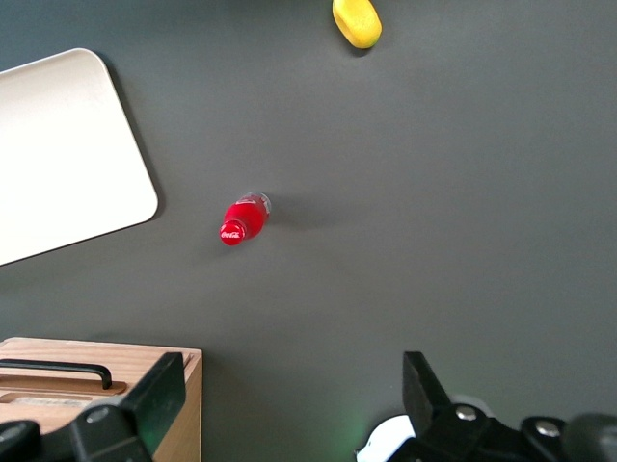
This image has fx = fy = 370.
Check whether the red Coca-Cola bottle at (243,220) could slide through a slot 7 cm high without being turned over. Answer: no
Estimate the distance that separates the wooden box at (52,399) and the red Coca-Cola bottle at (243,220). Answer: about 36.3 cm
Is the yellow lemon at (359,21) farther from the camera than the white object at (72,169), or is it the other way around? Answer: the white object
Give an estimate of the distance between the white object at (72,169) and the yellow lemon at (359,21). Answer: about 47.5 cm
